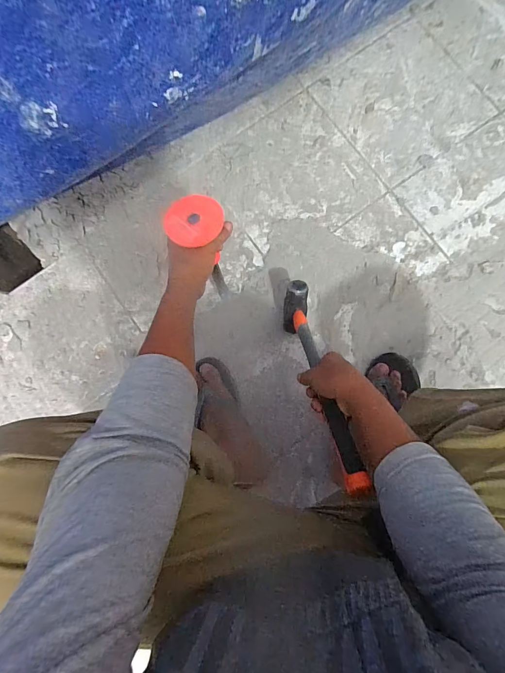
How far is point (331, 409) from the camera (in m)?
0.50
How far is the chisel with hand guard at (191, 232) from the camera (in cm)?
57.2
